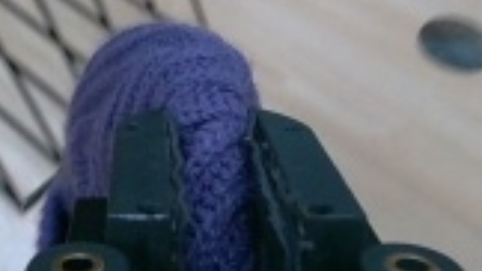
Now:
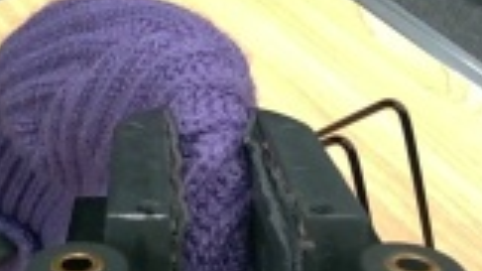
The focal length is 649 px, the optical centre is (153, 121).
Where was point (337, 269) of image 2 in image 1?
on the gripper
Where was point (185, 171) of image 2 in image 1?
moved
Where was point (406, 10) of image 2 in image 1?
out of view
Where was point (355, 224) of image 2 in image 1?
on the gripper
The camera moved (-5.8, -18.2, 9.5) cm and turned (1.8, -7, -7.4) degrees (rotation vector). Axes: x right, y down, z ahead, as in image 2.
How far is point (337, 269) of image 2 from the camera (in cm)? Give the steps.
Match in image 1: it moves with the camera, so can't triangulate
Depth ≈ 7.8 cm
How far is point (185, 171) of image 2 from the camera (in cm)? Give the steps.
Match in image 1: it moved, so can't triangulate
Depth ≈ 10.5 cm
